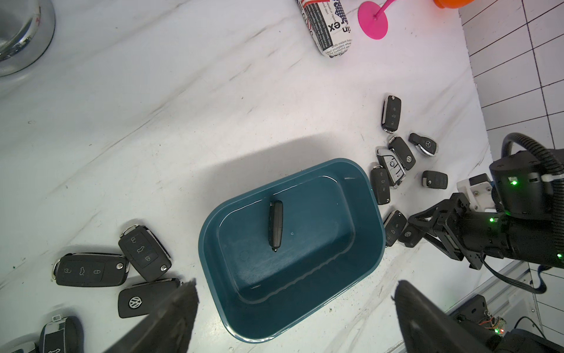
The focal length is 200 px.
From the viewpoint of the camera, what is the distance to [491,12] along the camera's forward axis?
0.469 meters

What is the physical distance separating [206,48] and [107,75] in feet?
0.428

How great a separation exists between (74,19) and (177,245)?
29.4 cm

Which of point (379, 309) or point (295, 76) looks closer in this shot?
point (295, 76)

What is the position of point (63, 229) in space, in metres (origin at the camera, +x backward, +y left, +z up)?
(-0.232, 0.265, -0.058)

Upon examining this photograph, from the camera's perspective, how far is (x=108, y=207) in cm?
24.6

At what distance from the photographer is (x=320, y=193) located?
1.099 ft

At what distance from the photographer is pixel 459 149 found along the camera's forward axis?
0.466 metres

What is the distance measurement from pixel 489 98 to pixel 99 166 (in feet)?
2.676

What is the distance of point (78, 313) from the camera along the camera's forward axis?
0.761 ft

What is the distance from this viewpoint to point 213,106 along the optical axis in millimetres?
292

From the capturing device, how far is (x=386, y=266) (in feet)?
1.240

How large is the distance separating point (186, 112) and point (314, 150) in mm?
203

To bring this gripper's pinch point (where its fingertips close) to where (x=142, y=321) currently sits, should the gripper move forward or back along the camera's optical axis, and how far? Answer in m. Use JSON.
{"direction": "back", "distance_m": 0.025}

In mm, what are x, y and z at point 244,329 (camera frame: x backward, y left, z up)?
(-236, 53, -171)

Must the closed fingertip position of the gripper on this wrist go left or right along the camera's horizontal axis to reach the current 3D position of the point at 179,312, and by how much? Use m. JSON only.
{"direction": "left", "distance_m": 0.046}

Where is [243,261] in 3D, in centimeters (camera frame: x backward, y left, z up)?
(-28.6, 6.6, -11.5)

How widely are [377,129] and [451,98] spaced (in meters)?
0.241

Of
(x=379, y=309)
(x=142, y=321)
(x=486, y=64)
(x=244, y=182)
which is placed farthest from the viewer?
(x=486, y=64)

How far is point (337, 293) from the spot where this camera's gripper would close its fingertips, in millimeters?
208

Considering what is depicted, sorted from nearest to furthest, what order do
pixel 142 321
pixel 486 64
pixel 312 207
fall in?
pixel 142 321 < pixel 312 207 < pixel 486 64

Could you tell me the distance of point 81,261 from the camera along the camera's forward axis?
0.224 meters

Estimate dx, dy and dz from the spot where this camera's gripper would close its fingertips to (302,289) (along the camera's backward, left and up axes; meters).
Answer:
(-0.191, -0.020, -0.102)

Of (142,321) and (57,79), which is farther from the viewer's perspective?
(57,79)

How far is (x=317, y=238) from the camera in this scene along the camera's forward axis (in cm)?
32.7

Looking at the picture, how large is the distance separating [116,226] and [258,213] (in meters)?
0.179

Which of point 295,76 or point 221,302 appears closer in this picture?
point 221,302
